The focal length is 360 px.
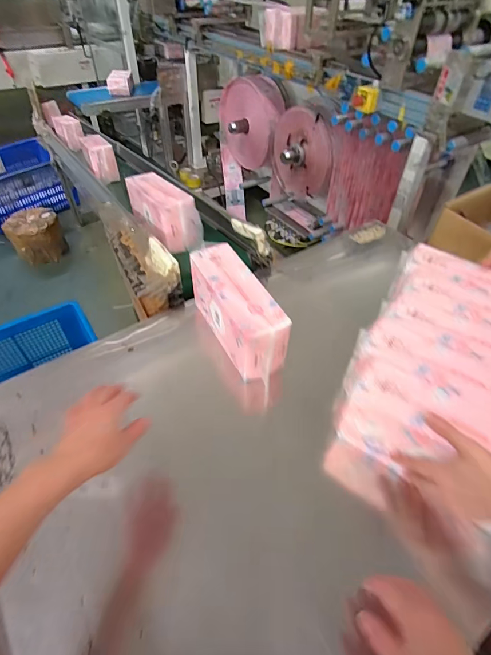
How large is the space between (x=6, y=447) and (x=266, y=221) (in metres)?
1.96

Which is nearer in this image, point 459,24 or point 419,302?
point 419,302

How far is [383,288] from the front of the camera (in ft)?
2.67

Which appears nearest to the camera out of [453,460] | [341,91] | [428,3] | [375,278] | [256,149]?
[453,460]

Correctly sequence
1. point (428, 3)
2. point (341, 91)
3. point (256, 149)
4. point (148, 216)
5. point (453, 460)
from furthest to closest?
point (256, 149), point (341, 91), point (428, 3), point (148, 216), point (453, 460)

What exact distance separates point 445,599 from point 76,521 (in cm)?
57.2

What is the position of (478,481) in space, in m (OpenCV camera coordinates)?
(0.271, 0.179, 0.423)

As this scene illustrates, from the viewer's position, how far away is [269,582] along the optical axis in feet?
1.74

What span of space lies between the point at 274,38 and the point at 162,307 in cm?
161.8

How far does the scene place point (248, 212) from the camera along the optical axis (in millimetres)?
2448

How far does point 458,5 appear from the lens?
125.9 centimetres

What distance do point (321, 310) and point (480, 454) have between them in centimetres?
45.3

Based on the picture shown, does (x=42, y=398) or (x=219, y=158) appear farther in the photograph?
(x=219, y=158)

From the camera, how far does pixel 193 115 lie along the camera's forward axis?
251.9cm

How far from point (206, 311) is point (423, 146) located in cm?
104.6

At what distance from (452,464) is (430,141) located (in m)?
1.22

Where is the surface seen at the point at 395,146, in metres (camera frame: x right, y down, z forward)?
(0.579, -0.701, 1.411)

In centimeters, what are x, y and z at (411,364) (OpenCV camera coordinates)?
(25.0, 5.6, 55.0)

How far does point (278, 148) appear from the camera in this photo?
203.7 centimetres

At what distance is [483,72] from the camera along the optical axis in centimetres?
108.8

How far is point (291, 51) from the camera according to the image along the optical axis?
5.433 ft

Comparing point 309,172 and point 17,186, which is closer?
point 309,172

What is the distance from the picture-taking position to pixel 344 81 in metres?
1.50
